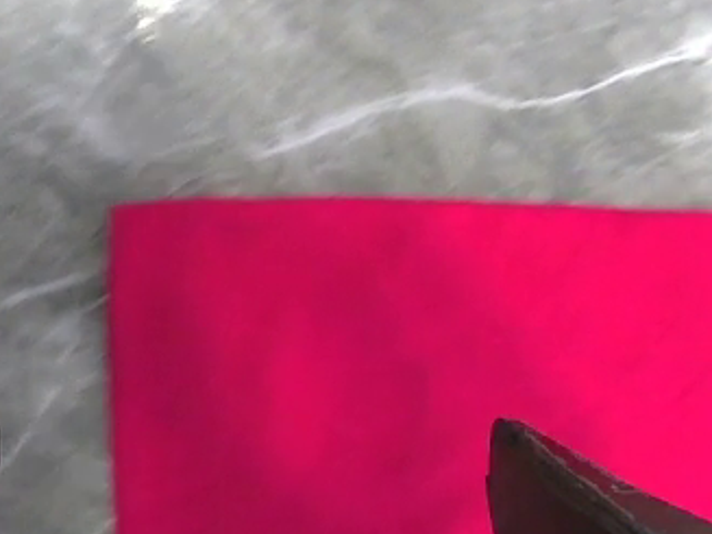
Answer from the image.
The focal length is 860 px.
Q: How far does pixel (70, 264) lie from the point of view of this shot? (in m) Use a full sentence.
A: The distance from the camera to pixel (70, 264) is 0.157 m.
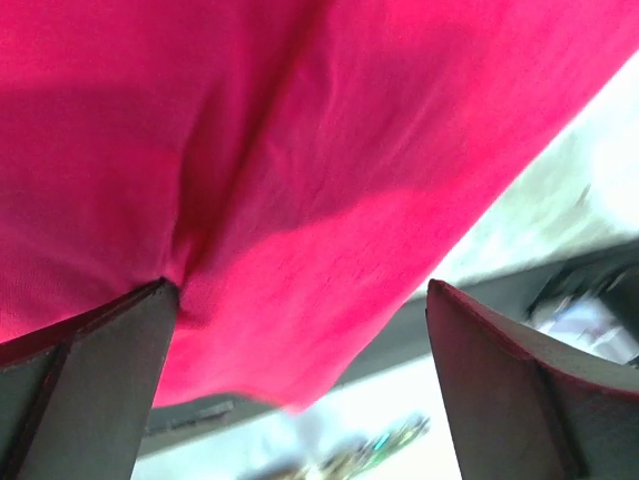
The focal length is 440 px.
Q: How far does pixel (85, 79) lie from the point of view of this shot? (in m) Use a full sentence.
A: The distance from the camera to pixel (85, 79) is 0.084 m.
